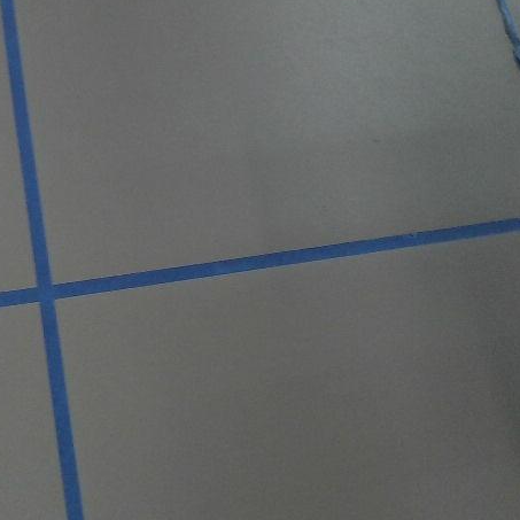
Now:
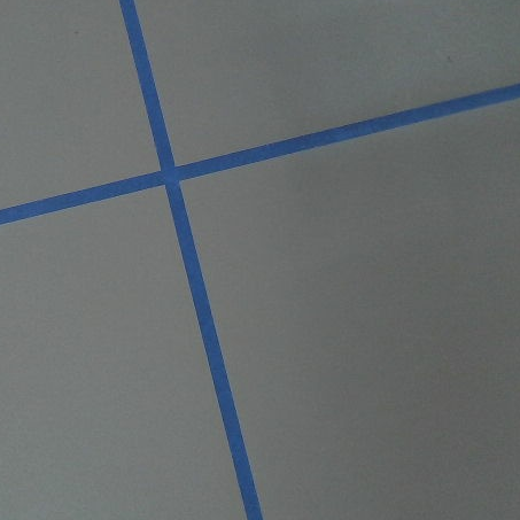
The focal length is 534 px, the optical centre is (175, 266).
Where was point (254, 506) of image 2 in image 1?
out of view
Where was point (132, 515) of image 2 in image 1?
out of view
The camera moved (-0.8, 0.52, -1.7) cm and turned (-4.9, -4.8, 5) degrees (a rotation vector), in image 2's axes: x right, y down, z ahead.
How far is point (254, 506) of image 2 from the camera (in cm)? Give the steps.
Match in image 1: out of view, so can't triangulate
Estimated depth ≈ 35.2 cm
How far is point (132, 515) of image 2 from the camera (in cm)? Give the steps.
Match in image 1: out of view, so can't triangulate
Estimated depth ≈ 35.3 cm
